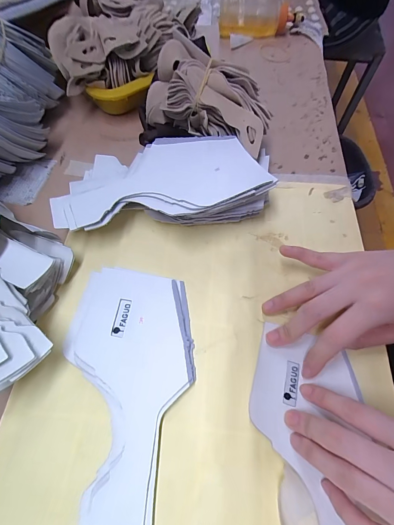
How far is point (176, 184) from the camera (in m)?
0.271
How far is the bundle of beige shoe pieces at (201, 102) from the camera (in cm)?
31.3
